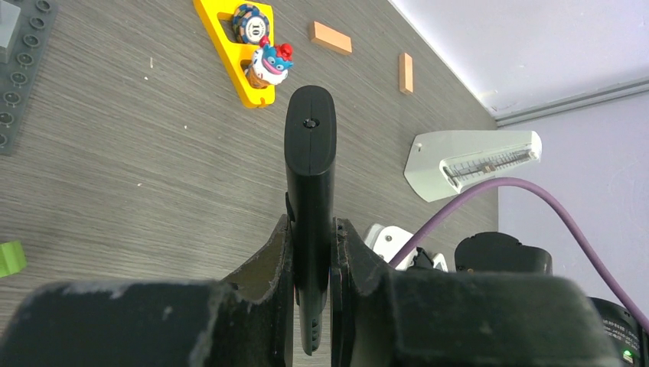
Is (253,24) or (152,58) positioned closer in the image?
(152,58)

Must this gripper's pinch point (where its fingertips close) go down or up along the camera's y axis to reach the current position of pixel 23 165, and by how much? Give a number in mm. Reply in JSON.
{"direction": "up", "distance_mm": 32}

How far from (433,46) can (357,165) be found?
1.367 feet

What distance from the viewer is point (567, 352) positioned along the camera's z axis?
31 millimetres

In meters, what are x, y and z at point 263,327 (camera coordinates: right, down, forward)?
(-0.009, 0.021, 0.049)

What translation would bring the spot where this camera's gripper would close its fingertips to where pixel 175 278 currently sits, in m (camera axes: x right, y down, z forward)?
(-0.134, 0.069, 0.154)

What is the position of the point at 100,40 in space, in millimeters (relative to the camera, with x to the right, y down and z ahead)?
(-197, -127, 288)

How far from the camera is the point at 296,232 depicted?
0.346ft

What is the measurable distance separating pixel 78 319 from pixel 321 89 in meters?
0.083

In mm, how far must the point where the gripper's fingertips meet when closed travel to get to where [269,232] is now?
242

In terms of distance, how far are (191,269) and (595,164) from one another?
91.7 centimetres

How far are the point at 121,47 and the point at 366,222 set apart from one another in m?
0.368

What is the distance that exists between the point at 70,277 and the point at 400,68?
0.582 metres

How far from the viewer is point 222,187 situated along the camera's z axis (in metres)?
0.348

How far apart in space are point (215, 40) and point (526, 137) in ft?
1.455

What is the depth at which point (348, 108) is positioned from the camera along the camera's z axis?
50.8cm

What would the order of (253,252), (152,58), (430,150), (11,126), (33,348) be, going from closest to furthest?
(33,348), (11,126), (152,58), (253,252), (430,150)

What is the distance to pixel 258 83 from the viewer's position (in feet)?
1.204

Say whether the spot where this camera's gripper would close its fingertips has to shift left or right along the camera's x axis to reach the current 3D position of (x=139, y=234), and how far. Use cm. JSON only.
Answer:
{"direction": "left", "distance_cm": 15.9}

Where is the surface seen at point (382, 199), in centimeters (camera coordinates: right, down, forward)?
(9.3, 2.4, 53.5)

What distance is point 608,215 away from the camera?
73.4 cm

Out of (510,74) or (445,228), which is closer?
(445,228)

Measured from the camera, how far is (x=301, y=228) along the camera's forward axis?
0.103 meters

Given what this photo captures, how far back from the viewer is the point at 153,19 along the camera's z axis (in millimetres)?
322

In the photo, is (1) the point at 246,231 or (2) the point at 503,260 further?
(1) the point at 246,231

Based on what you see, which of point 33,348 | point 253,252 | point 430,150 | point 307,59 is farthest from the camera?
point 430,150

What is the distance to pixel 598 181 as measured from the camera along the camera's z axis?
76.9 centimetres
